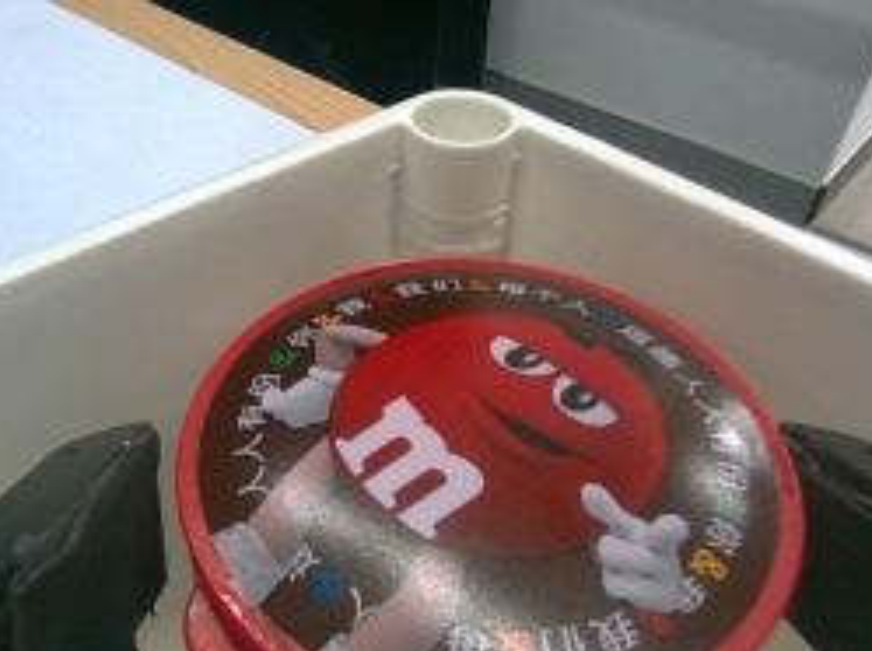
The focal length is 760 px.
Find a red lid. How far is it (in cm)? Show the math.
Location: (492, 512)
Endpoints: (183, 519), (800, 519)
Span in pixels = 800 - 183 = 617 px
Actual span: about 5.7 cm
Depth = focal length * actual span / span in pixels = 760 * 5.7 / 617 = 7.0 cm
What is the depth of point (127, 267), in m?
0.099
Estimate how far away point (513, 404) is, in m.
0.080
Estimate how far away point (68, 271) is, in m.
0.094
